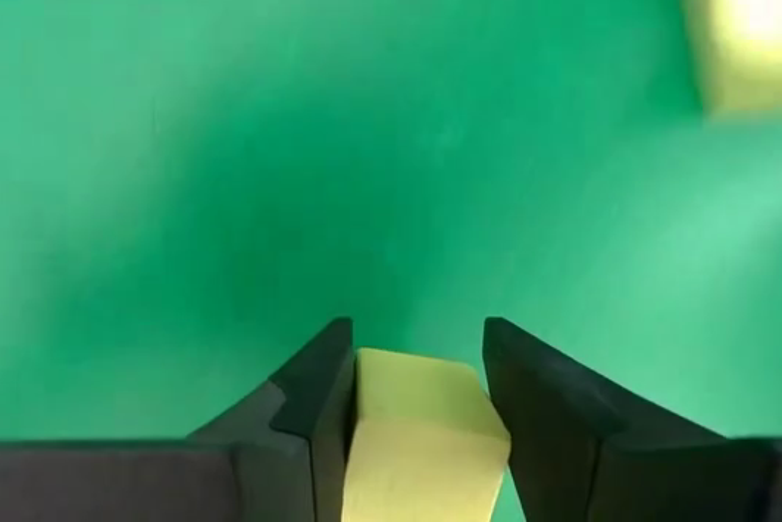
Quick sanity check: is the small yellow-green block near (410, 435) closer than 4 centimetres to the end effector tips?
yes

